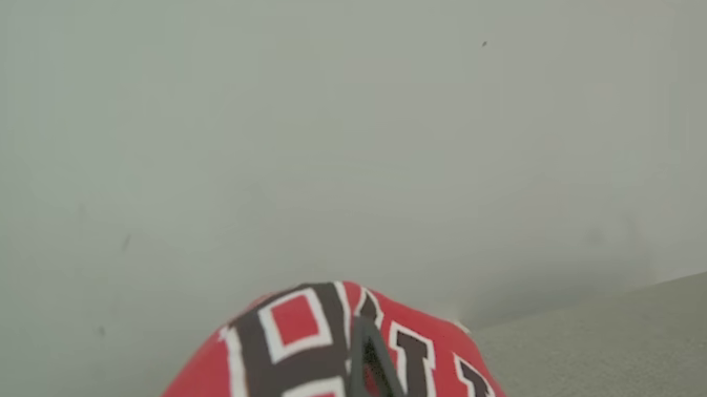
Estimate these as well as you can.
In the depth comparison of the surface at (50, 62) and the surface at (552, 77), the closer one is the surface at (50, 62).
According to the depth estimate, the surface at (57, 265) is 425mm from the camera.
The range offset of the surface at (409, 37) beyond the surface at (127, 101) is 87mm.
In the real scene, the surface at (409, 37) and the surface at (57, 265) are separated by 368mm, point to point.
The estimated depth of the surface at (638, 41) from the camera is 608mm.
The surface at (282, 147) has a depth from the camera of 483mm.
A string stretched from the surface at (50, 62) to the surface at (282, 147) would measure 189mm.
